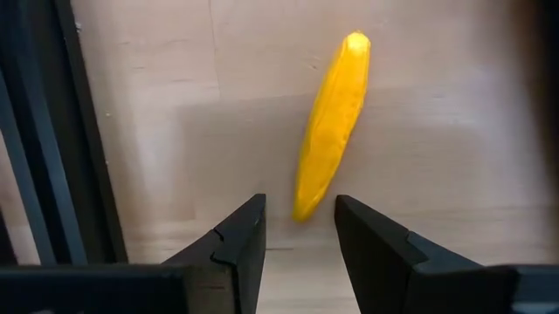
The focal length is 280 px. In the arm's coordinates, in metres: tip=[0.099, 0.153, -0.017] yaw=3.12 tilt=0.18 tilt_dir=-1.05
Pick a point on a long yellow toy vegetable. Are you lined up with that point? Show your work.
Long yellow toy vegetable: at (331, 126)
Spot straight below the gripper: (307, 208)
Error right in the picture ≈ 0.007 m
Error up in the picture ≈ 0.032 m
Picture right, in the arm's axes = (cos(yaw), sin(yaw)) = (cos(3.12), sin(3.12)) = (-1.000, 0.022)
Picture up, in the arm's axes = (-sin(yaw), cos(yaw)) = (-0.022, -1.000)
Move = error right × picture right + error up × picture up = 0.007 × (-1.000, 0.022) + 0.032 × (-0.022, -1.000) = (-0.008, -0.032) m
Goal = tip + move = (0.099, 0.153) + (-0.008, -0.032) = (0.091, 0.121) m
Distance to move = √((-0.008)² + (-0.032)²) = 0.033 m
Lined up (within 0.02 m)? 0.033 ≥ 0.02, so no
